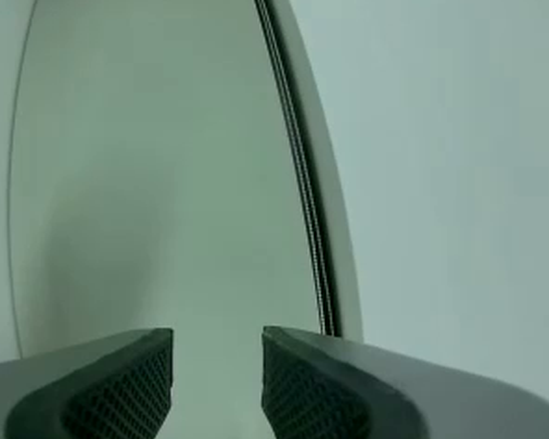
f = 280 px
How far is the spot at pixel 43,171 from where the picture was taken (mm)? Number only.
509
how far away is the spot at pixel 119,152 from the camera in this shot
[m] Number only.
0.506
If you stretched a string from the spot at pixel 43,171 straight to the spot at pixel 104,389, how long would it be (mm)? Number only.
684
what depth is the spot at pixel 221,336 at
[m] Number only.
0.477
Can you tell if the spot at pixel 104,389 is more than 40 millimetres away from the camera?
Yep.
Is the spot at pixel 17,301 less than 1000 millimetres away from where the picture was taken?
Yep.
